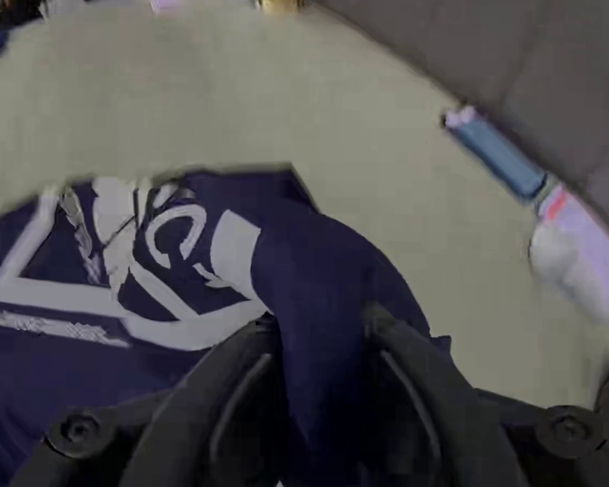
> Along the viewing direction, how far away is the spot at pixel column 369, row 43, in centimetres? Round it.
About 45cm.
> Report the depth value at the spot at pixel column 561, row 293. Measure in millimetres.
About 235mm.
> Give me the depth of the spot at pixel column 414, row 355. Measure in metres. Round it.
About 0.07m.
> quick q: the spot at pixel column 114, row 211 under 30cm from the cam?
Yes.
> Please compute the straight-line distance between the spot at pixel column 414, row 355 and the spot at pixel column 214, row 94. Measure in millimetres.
About 344mm.
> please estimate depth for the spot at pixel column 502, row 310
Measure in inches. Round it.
About 9in.
